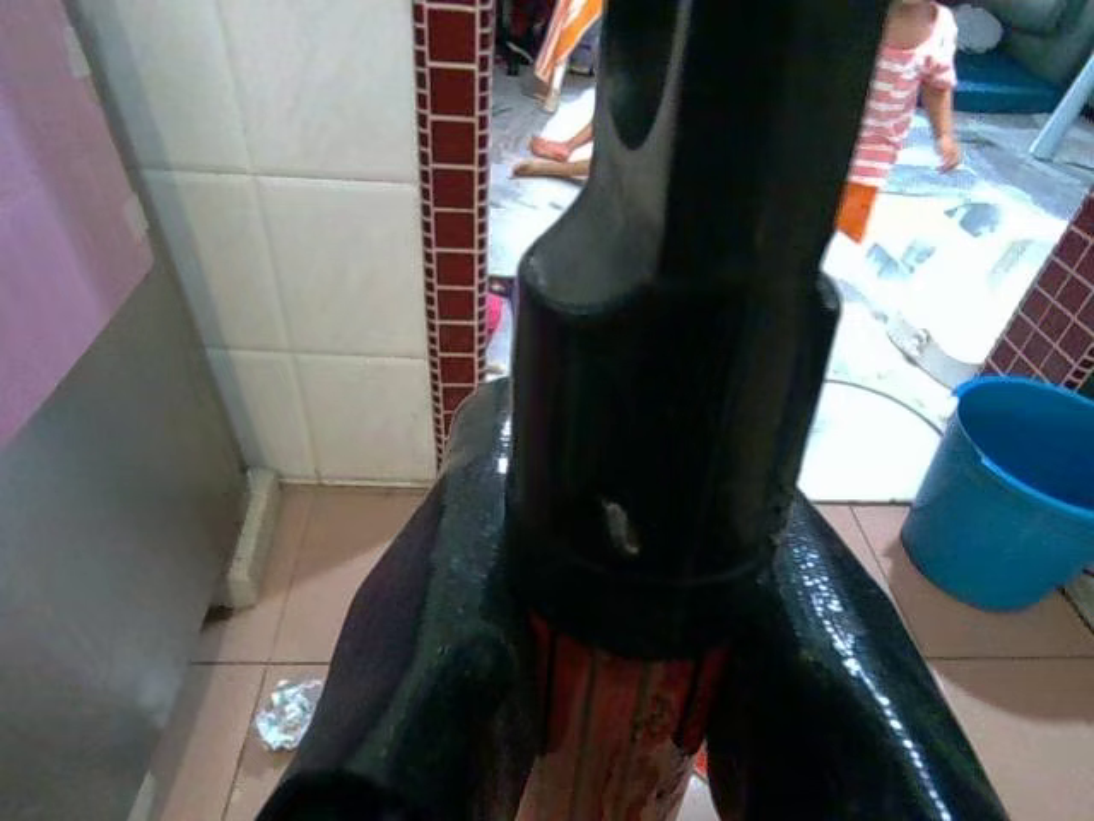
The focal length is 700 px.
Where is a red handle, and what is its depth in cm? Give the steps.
Pixel: (614, 760)
Endpoints: (549, 722), (704, 736)
Apparent size = sqrt((704 - 549)^2 + (736 - 722)^2) = 156 px
Physical size ≈ 1.6 cm
Distance from the camera = focal length * physical size / apparent size = 700 * 1.6 / 156 = 7.2 cm
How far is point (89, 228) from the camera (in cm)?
59.1
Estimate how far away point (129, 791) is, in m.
0.676
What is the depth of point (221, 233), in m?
0.818
